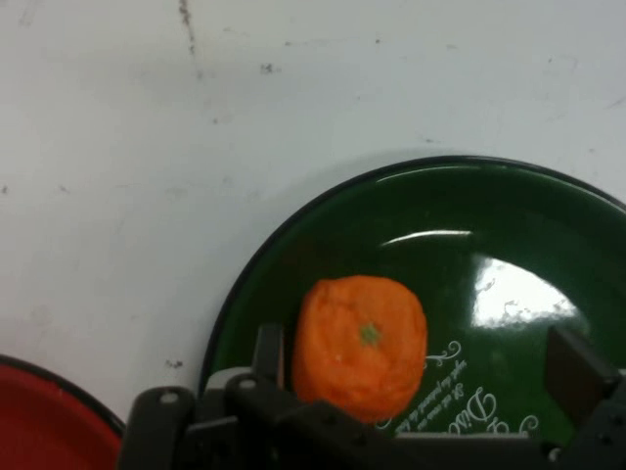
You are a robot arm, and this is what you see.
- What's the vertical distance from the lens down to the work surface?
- 281 mm
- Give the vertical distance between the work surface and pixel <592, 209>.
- 28 mm
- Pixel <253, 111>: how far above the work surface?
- 0 mm
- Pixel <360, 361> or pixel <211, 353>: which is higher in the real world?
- pixel <360, 361>
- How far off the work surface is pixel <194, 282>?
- 0 mm
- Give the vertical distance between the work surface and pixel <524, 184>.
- 28 mm
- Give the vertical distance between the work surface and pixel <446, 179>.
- 27 mm
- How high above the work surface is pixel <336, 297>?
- 45 mm
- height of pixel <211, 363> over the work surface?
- 23 mm
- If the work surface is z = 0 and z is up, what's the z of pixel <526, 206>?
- 20 mm
